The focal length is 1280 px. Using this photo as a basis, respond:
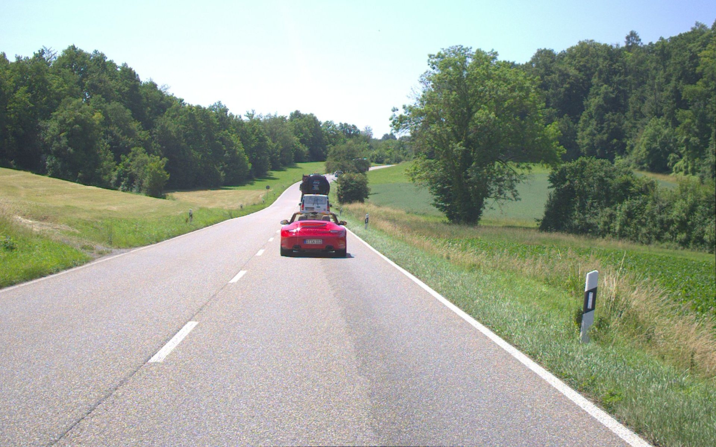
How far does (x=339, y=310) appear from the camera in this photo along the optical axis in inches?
705

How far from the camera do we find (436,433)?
28.4 feet

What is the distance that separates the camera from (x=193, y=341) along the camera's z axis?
14035 mm

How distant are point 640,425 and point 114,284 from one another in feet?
50.6

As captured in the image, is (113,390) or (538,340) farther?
(538,340)

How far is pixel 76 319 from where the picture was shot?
16360 mm

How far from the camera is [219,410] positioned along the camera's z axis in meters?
9.32

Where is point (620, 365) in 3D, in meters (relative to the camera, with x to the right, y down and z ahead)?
(2.41, 1.33, 11.63)

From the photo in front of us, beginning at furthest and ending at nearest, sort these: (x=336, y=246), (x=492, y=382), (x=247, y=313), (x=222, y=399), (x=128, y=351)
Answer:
(x=336, y=246), (x=247, y=313), (x=128, y=351), (x=492, y=382), (x=222, y=399)

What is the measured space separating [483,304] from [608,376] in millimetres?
7501

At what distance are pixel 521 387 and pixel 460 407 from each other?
1182mm

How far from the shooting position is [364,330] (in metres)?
15.3

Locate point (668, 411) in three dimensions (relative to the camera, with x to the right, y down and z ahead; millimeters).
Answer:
(2179, 1336, 8906)

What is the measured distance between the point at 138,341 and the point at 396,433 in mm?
6081

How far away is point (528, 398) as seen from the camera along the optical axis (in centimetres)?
1023

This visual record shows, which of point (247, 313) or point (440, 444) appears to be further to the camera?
point (247, 313)

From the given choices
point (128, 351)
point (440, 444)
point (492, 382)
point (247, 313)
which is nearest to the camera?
point (440, 444)

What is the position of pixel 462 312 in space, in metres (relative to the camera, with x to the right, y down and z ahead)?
(1.51, 1.31, 18.07)

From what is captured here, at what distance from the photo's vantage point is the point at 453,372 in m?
11.6

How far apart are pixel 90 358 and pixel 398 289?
34.2 ft

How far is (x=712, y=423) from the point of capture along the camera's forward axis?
8527 millimetres

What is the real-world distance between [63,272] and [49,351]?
13345mm

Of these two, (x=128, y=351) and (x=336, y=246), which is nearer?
(x=128, y=351)
